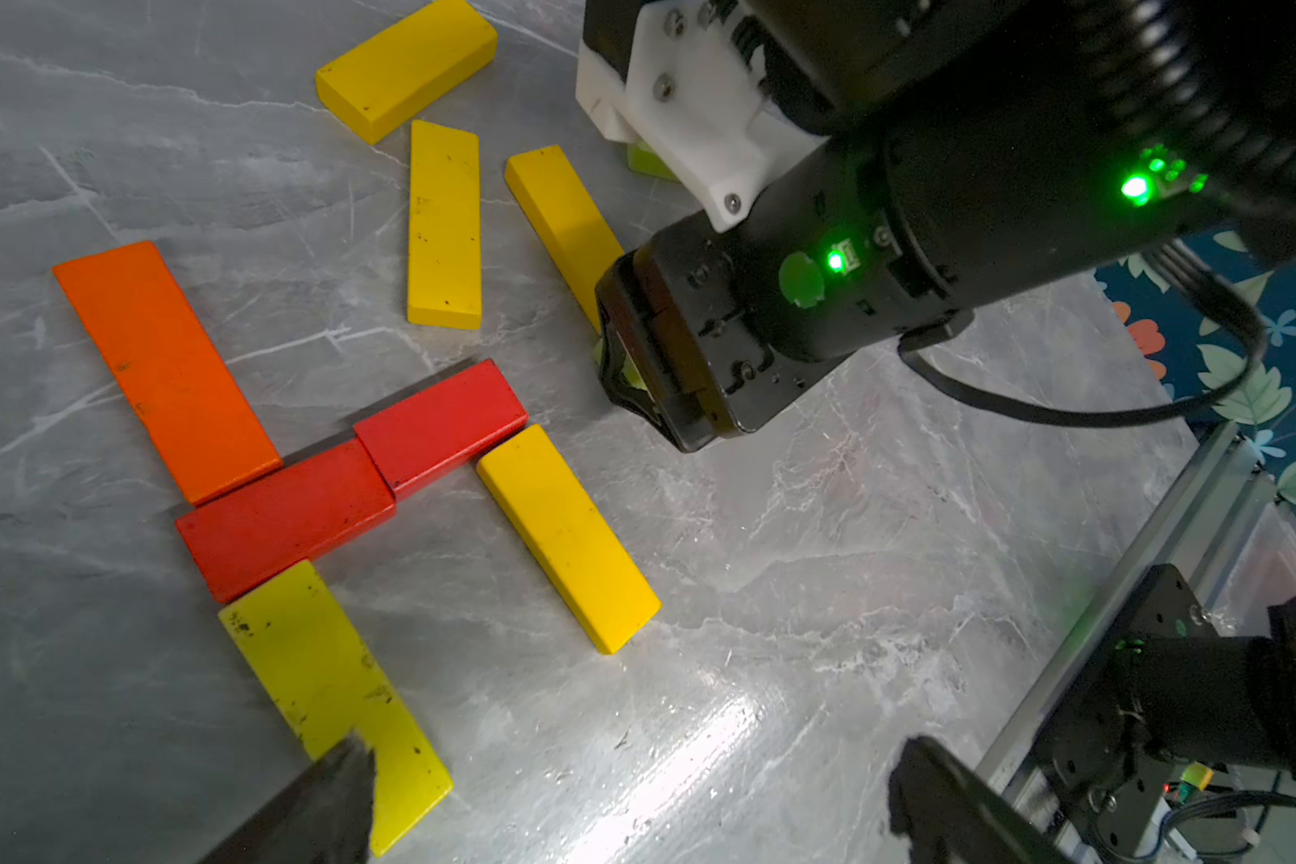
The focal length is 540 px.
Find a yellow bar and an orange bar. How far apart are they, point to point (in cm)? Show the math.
Yellow bar: at (331, 691), depth ≈ 17.7 cm
Orange bar: at (218, 452), depth ≈ 18.4 cm
Offset across the image ≈ 8.5 cm
Depth offset = 18.4 - 17.7 = 0.7 cm
Straight-line distance = √(offset across the image² + depth offset²) = √(8.5² + 0.7²) = 8.5 cm
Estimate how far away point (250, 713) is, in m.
0.179
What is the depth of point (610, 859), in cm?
20.7
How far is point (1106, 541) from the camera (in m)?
0.383
